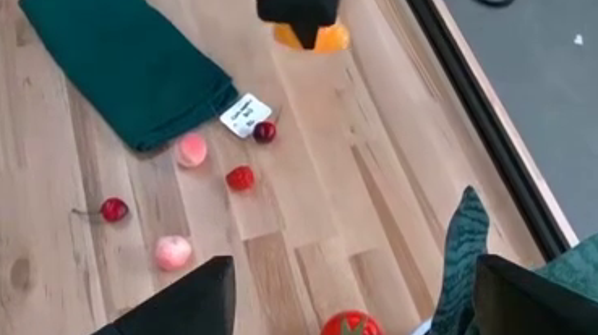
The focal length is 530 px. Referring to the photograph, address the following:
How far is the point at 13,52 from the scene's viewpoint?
58.6 cm

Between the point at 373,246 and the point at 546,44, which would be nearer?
the point at 373,246

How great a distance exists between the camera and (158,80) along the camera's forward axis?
56.9 centimetres

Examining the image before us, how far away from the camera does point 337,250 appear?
50.1 cm

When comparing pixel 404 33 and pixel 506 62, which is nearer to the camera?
pixel 404 33

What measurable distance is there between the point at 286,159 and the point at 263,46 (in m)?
0.151

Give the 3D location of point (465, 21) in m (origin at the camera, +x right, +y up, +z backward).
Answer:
(0.604, 0.527, -1.902)

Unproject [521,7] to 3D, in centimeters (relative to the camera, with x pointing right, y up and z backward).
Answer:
(83.0, 59.9, -195.8)

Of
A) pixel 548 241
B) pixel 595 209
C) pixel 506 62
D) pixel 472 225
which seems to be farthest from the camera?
pixel 506 62

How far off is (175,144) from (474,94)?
1.076 feet

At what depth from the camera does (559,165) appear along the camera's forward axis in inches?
64.71

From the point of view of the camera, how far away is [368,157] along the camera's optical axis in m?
0.550

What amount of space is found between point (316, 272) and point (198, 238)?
4.58 inches

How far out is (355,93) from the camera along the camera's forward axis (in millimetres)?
589

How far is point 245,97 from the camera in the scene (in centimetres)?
56.6

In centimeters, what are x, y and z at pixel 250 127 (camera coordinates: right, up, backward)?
(-5.0, 4.2, -55.1)

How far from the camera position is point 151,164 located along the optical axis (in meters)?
0.532

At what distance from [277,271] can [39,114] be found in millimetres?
299

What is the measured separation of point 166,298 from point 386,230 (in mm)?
444

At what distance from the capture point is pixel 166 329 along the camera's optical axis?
7.2 cm

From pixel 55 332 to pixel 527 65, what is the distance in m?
1.779

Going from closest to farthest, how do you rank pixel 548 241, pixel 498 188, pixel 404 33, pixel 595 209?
pixel 548 241 < pixel 498 188 < pixel 404 33 < pixel 595 209

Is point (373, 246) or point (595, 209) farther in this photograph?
point (595, 209)
